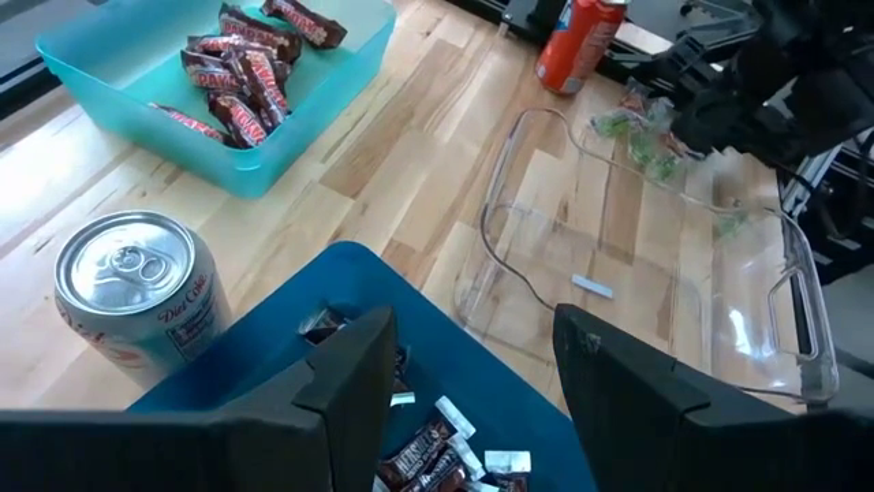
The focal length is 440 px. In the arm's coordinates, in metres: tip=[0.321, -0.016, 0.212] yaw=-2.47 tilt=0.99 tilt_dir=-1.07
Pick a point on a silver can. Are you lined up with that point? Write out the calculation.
Silver can: at (141, 301)
Where the gripper would land if it went straight down: (372, 473)
Offset right in the picture ≈ -0.120 m
Offset up in the picture ≈ 0.045 m
Picture right, in the arm's axes = (cos(yaw), sin(yaw)) = (cos(-2.47), sin(-2.47)) = (-0.783, -0.622)
Picture up, in the arm's axes = (-sin(yaw), cos(yaw)) = (0.622, -0.783)
Move = offset right · picture right + offset up · picture up = -0.120 · (-0.783, -0.622) + 0.045 · (0.622, -0.783) = (0.122, 0.039) m
New position = tip + move = (0.321, -0.016) + (0.122, 0.039) = (0.443, 0.023) m
Length of the move = √(0.122² + 0.039²) = 0.128 m
Lined up (within 0.02 m)? 0.128 ≥ 0.02, so no
